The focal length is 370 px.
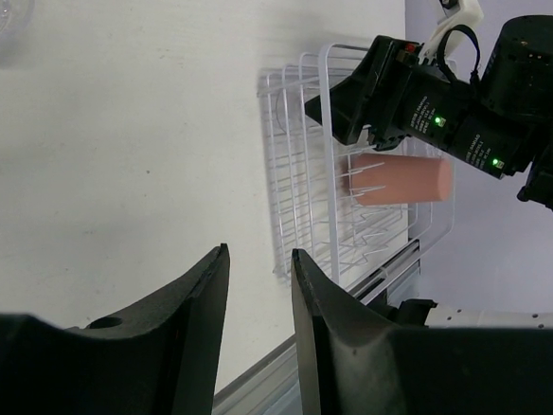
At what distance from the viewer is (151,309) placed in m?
0.083

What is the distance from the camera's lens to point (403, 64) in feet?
1.062

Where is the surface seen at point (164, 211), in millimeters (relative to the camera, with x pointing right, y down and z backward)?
(-113, 4, -371)

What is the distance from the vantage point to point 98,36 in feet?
1.012

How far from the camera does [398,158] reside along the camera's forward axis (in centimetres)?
55.6

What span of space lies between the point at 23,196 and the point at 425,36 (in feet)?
2.461

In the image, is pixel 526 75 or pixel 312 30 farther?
pixel 312 30

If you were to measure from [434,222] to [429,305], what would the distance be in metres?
0.303

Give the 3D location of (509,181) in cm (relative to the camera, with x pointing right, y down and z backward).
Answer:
(45.7, -5.1, -72.2)

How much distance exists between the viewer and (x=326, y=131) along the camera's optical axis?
37.7 centimetres

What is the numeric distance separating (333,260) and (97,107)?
0.914 ft

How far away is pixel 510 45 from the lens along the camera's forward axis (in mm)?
253

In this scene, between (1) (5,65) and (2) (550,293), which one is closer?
(1) (5,65)

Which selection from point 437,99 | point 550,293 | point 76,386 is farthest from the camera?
point 550,293

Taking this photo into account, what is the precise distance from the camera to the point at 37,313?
29.3cm

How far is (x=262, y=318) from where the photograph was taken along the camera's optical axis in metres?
0.498

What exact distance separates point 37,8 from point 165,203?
0.612 feet

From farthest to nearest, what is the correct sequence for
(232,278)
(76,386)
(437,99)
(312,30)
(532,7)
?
(532,7) → (312,30) → (232,278) → (437,99) → (76,386)

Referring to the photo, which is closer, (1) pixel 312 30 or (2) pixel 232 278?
(2) pixel 232 278

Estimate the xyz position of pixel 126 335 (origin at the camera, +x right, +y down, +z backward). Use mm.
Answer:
(-25, 21, -60)

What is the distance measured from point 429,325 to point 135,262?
1.458 ft

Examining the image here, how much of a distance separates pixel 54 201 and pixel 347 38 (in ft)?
1.603

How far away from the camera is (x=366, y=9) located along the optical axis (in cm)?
62.1
